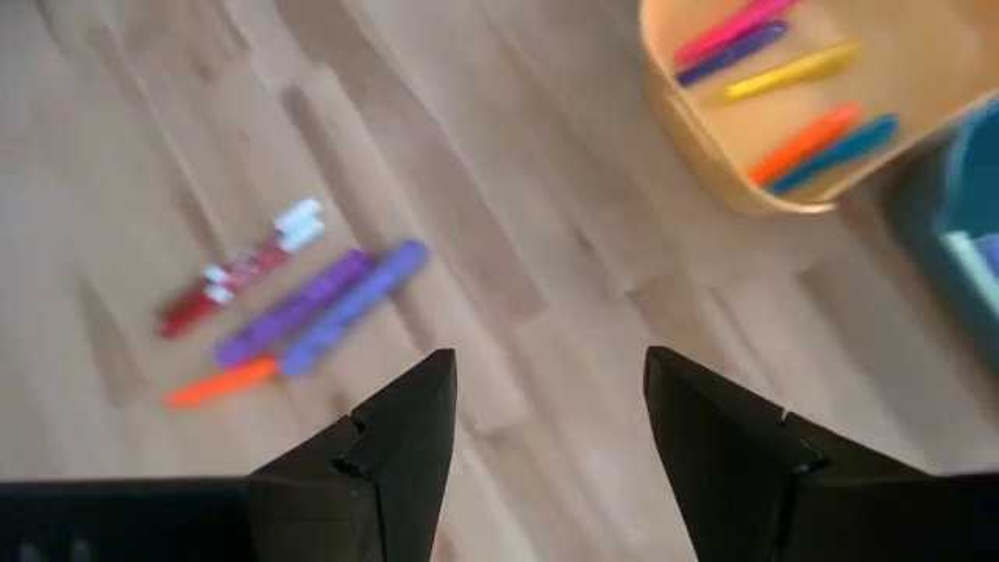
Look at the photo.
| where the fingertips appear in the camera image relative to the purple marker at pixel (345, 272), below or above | below |
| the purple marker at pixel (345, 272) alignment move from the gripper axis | left 116 millimetres / down 55 millimetres |
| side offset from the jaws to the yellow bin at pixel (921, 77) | right 237 millimetres |
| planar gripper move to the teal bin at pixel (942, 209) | right 198 millimetres / up 3 millimetres |
